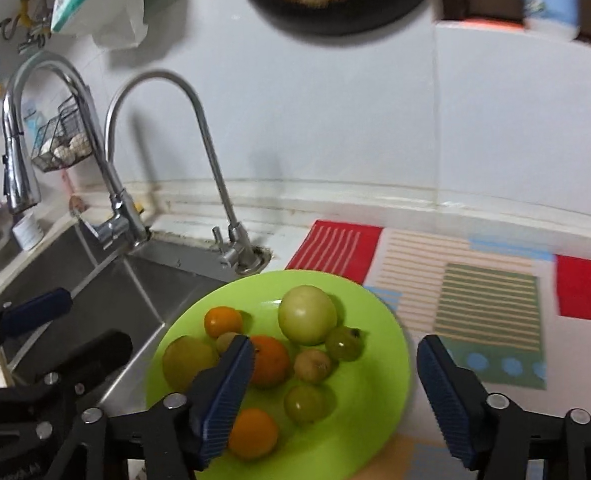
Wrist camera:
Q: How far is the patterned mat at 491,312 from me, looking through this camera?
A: 0.232 m
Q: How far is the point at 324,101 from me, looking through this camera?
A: 0.319 m
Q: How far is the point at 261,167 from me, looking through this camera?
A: 0.417 m
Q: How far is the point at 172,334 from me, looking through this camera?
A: 0.268 m
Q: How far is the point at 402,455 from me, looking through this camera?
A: 0.158 m
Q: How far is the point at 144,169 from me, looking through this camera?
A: 0.557 m
